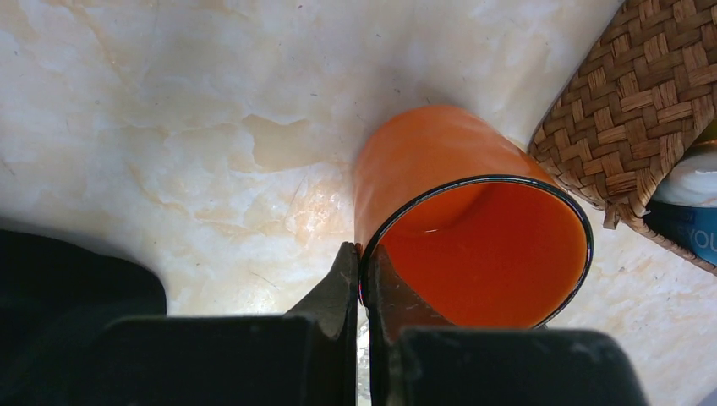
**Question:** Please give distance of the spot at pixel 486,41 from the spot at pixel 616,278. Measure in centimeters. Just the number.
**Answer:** 27.2

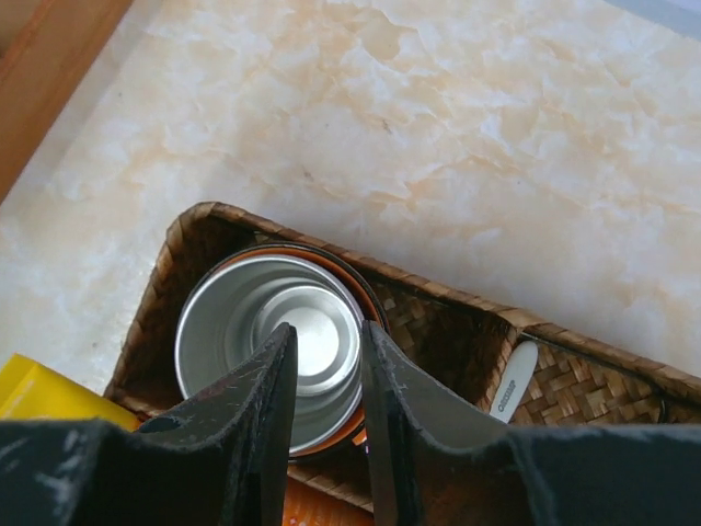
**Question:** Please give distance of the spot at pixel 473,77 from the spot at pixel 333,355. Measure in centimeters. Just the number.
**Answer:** 19.1

